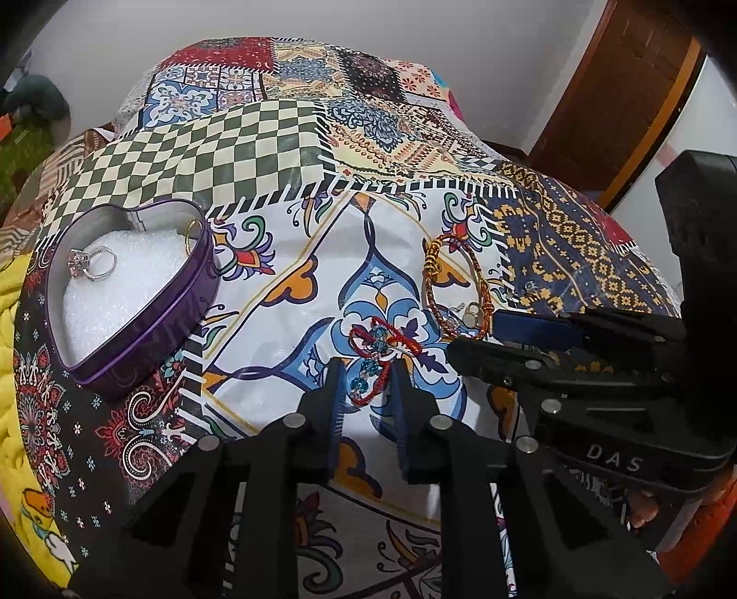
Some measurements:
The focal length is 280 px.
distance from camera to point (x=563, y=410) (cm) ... 6.7
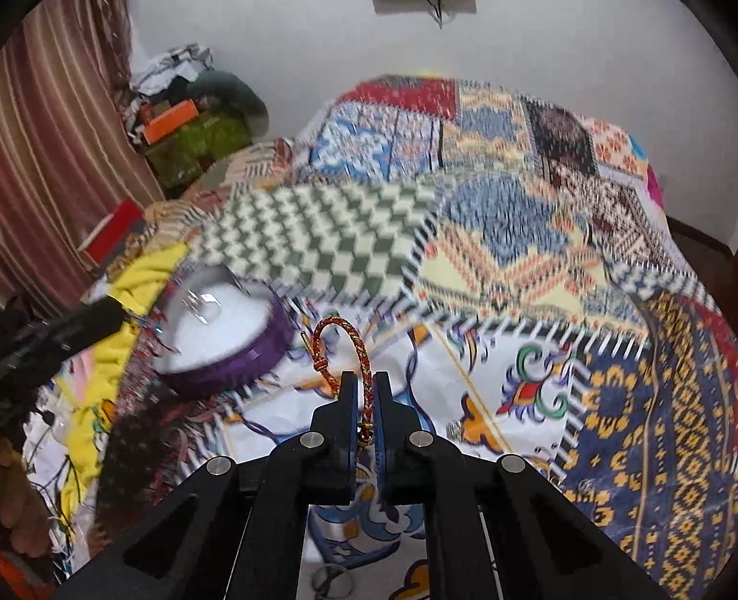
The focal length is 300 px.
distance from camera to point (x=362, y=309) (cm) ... 18.9
